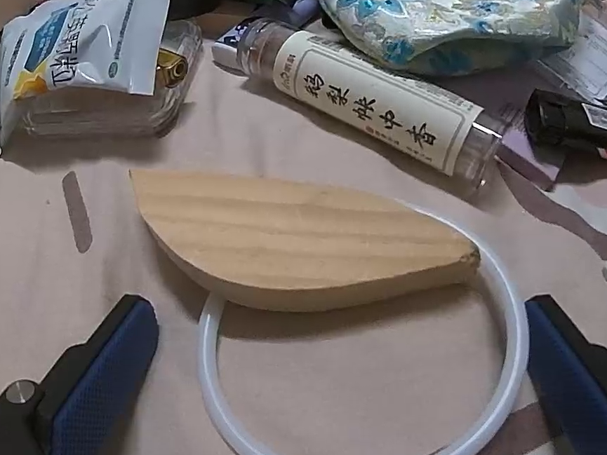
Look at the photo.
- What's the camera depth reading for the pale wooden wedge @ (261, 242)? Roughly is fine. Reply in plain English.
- Estimated at 4 inches.
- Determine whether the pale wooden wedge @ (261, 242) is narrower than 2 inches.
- Yes
